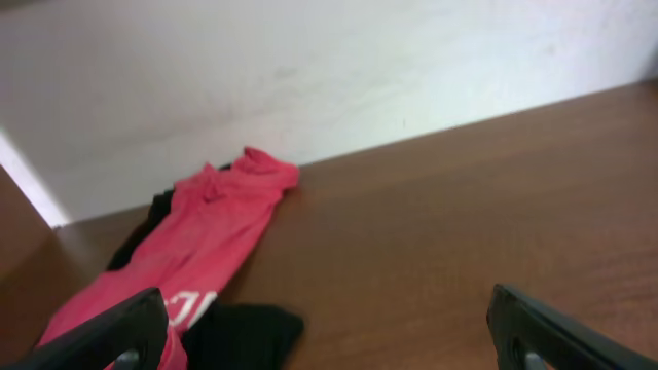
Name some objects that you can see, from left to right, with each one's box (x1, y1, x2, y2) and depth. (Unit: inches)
red shirt: [39, 148, 299, 369], 19.6 in
black cloth: [106, 163, 231, 271], 22.5 in
black cloth: [181, 302, 304, 370], 11.7 in

